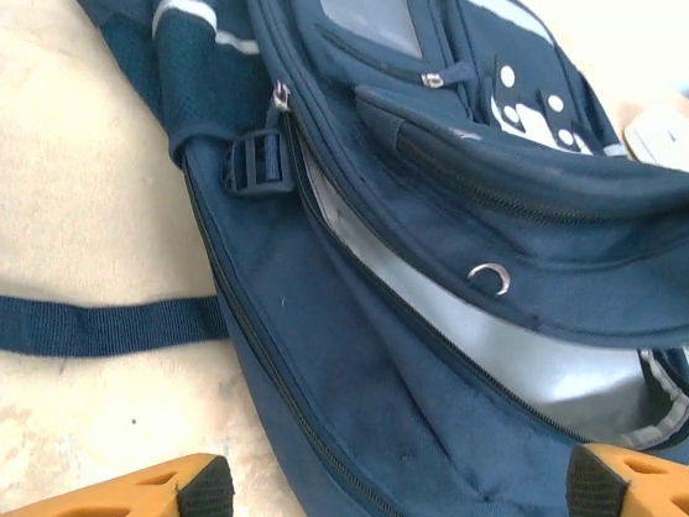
Would nudging the camera rightward bring the blue backpack seen at (465, 293) closer to the middle of the view?
Answer: Yes
When laying out callouts, which side of the dark plastic buckle, right or left, is farther from the gripper?
Answer: Left
